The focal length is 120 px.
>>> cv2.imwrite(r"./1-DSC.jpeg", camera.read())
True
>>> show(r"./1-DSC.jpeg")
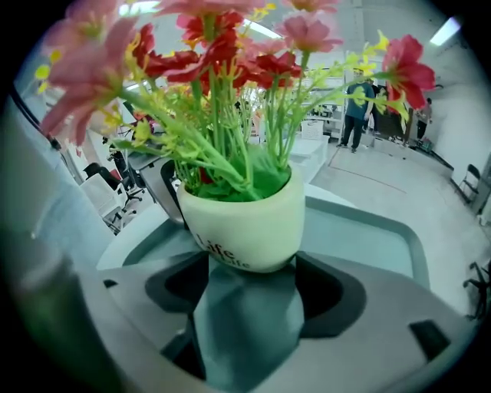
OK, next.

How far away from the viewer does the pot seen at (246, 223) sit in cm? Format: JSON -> {"answer_cm": 6.1}
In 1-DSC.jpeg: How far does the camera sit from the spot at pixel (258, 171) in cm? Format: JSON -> {"answer_cm": 7.4}
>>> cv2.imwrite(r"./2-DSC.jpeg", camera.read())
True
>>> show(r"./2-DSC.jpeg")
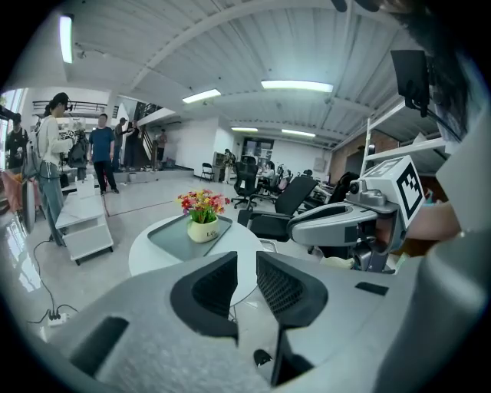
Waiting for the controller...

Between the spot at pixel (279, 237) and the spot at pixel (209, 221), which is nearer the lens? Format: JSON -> {"answer": "spot at pixel (209, 221)"}
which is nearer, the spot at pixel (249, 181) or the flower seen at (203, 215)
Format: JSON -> {"answer": "flower seen at (203, 215)"}
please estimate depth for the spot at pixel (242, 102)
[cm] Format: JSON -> {"answer_cm": 295.7}
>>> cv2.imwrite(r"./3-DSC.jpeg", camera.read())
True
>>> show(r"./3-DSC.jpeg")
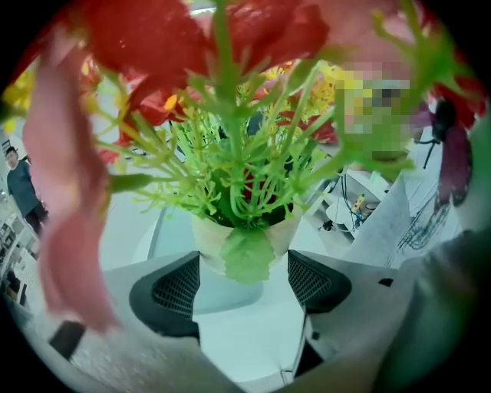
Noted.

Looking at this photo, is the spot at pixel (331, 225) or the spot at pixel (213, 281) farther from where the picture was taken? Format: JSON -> {"answer": "spot at pixel (331, 225)"}
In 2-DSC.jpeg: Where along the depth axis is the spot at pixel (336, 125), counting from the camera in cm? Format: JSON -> {"answer_cm": 290.4}
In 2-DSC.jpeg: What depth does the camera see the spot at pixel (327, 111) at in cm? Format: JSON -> {"answer_cm": 234.1}
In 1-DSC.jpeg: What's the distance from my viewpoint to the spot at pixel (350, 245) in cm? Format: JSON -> {"answer_cm": 11.3}
